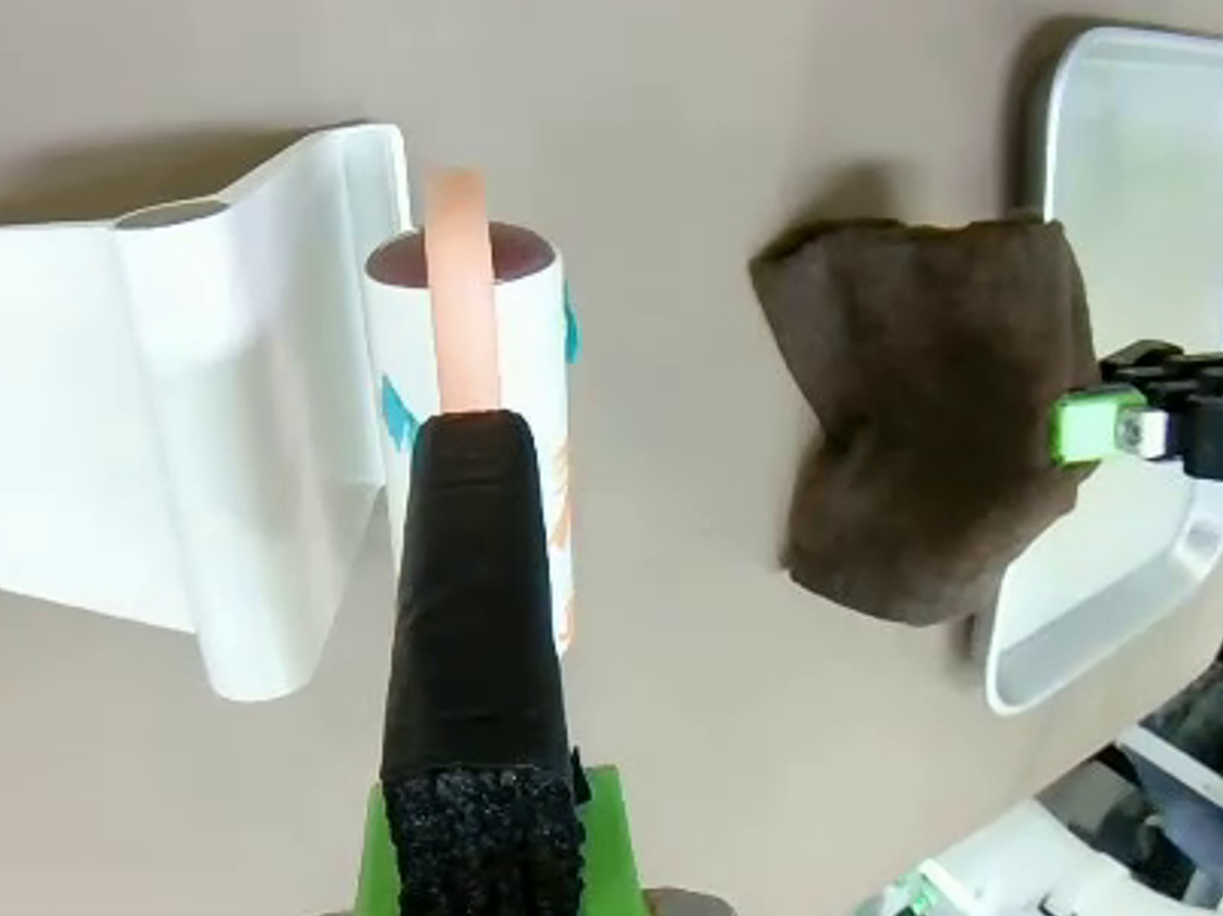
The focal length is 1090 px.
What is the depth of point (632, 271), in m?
0.35
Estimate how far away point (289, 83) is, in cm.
27.6
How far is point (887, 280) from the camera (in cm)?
35.5
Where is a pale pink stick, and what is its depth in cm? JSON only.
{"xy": [453, 198], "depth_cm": 19.1}
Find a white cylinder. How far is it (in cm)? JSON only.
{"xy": [535, 319], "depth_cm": 20.6}
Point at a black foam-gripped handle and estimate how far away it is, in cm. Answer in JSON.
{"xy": [474, 659], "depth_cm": 12.3}
